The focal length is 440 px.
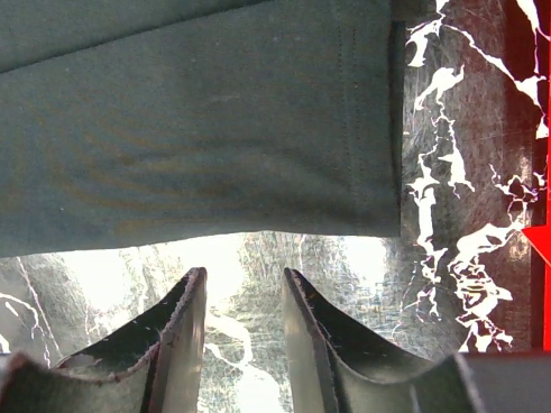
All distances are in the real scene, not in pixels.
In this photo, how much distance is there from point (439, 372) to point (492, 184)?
18.8cm

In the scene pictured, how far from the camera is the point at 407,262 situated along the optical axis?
22.3 cm

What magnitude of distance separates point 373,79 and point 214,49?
7.1 centimetres

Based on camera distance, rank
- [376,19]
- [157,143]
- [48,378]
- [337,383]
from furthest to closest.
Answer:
[157,143] > [376,19] > [337,383] > [48,378]

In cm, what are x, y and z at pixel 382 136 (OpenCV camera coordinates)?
(4.8, -3.1, 20.2)

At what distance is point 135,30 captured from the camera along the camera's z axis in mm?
201

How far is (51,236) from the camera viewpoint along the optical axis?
0.242m

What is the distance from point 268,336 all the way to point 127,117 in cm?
14.2

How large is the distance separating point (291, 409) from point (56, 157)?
0.201 m

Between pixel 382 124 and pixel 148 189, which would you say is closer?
pixel 382 124

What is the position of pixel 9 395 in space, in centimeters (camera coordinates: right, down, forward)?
(-2.1, 1.5, 3.2)

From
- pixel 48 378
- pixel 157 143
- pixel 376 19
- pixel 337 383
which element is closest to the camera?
pixel 48 378

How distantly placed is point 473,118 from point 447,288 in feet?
0.280

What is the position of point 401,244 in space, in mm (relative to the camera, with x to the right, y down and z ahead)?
(62, 19, 221)

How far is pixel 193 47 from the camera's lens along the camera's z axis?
0.199 m

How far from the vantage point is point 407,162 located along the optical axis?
0.675 ft

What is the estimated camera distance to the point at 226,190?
8.74 inches

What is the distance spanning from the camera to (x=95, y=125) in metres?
0.219

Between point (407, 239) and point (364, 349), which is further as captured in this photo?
point (407, 239)

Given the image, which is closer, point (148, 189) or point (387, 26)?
point (387, 26)

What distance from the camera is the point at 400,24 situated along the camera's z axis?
0.611ft

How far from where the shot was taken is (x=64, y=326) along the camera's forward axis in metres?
0.269

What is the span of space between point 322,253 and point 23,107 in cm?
17.2
